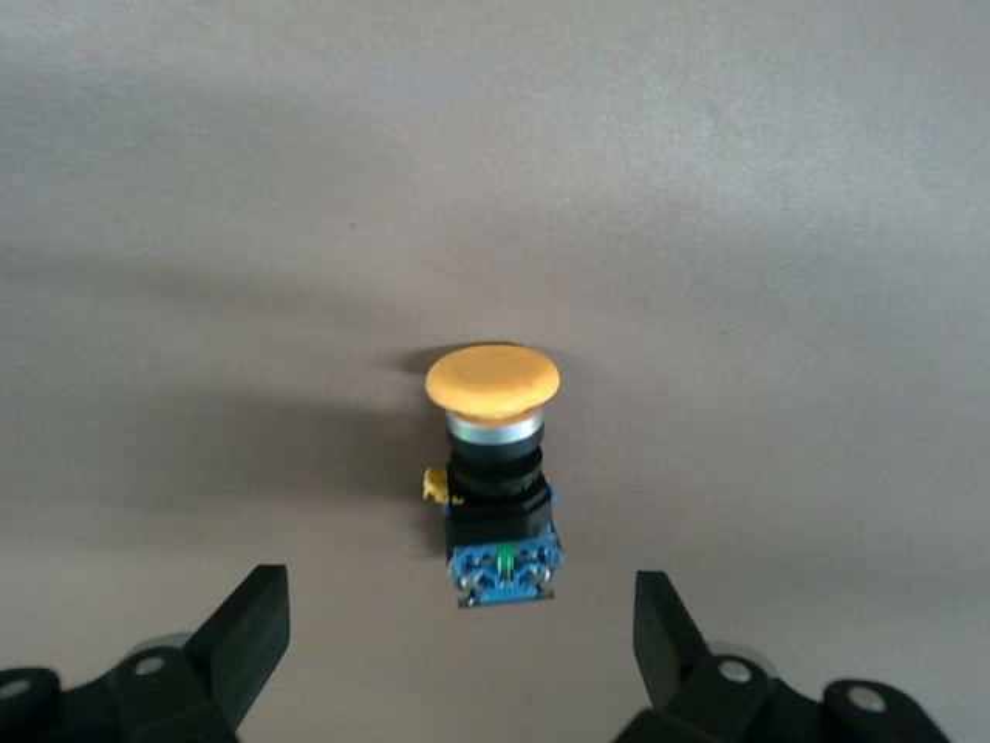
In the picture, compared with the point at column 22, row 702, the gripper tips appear higher.
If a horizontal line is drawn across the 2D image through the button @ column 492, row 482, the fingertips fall below it.
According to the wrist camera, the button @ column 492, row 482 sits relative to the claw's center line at 3.1 cm up.
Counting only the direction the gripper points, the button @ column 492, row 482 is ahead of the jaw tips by 1.3 cm.
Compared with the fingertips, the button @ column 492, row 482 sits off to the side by 0.8 cm to the right.
